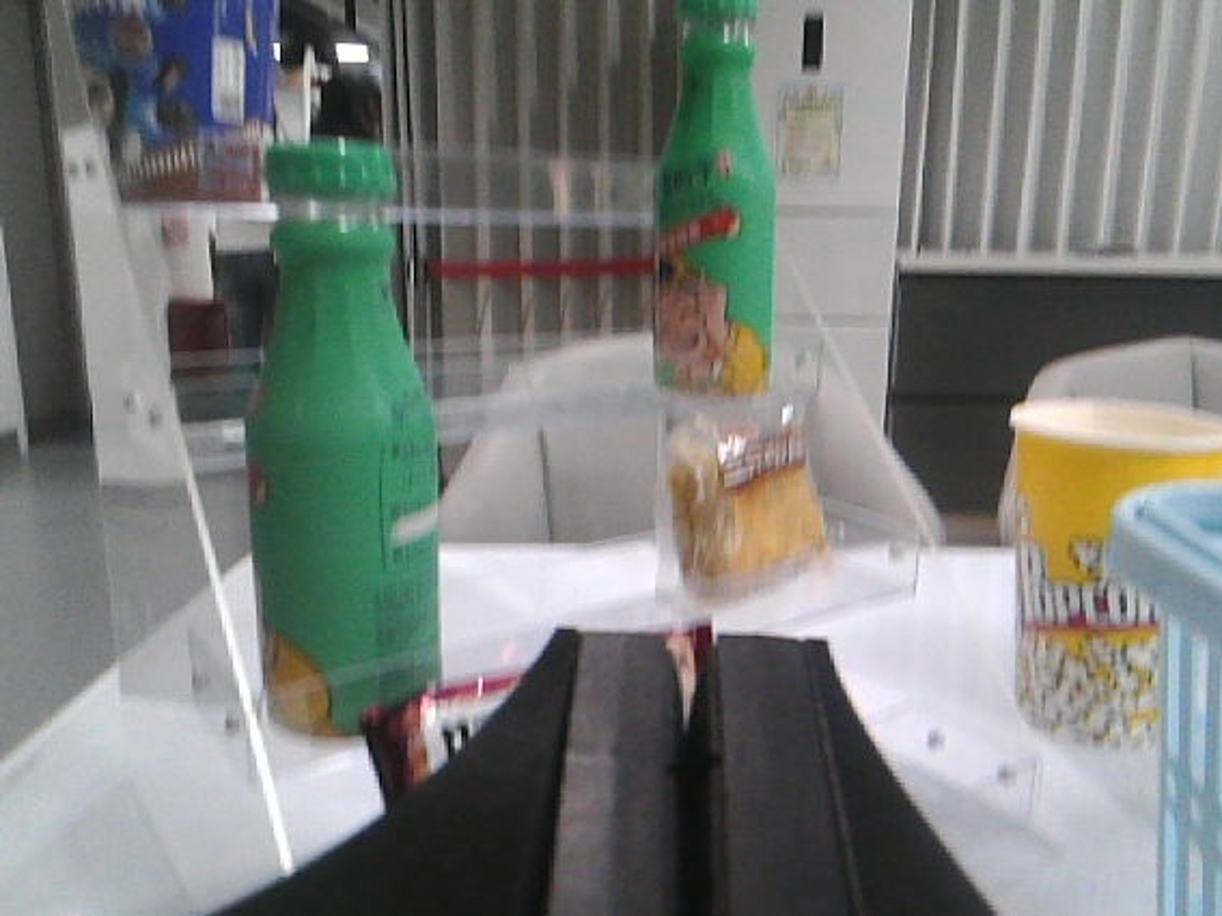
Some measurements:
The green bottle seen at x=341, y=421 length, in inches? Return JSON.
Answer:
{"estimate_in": 8.0}
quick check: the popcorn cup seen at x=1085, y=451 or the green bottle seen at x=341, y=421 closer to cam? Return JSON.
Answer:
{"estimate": "green bottle"}
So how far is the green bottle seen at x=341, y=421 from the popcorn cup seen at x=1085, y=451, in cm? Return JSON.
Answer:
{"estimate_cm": 39.0}
